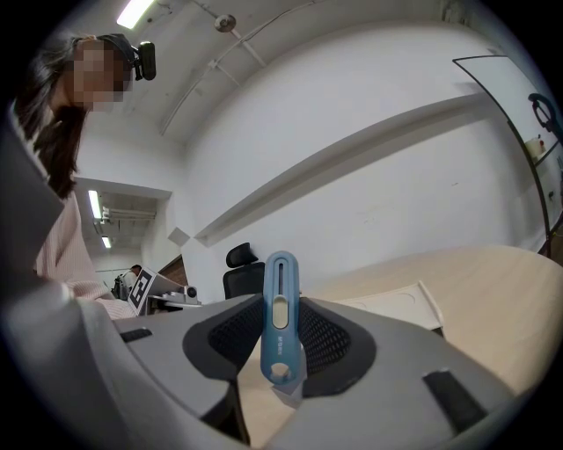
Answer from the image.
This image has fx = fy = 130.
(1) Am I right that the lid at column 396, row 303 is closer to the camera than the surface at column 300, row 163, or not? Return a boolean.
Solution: true
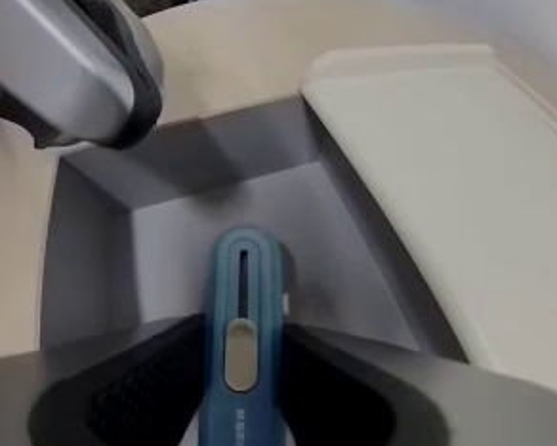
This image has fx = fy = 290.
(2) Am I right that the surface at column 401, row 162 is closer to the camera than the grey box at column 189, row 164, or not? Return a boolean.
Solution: true
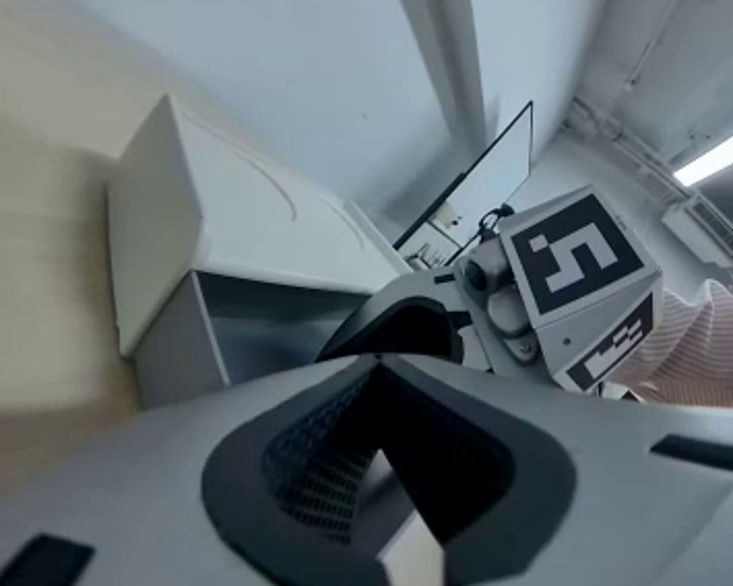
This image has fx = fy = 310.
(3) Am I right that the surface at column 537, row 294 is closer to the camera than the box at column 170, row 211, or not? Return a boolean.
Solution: false
